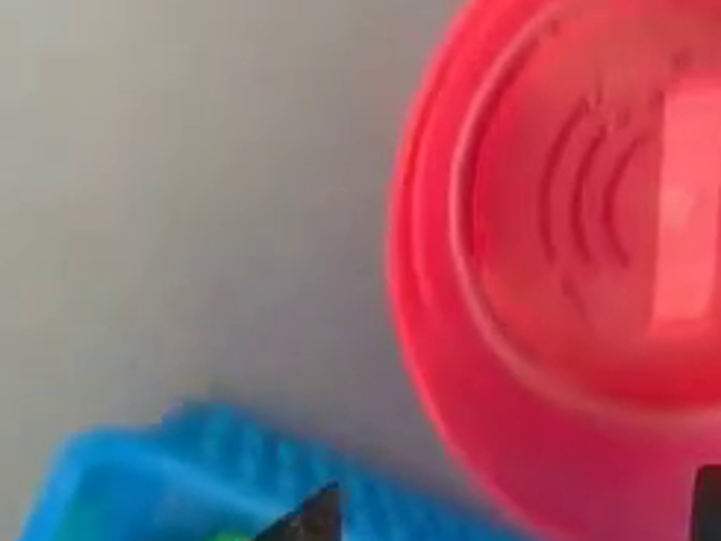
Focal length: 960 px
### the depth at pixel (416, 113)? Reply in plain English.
I'd estimate 136mm.

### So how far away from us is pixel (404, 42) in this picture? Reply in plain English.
182mm from the camera.

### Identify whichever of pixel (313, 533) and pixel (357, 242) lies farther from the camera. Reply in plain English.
That's pixel (357, 242).

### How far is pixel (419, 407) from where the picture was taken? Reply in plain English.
I'd say 198mm.

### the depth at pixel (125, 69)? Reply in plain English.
Around 182mm.

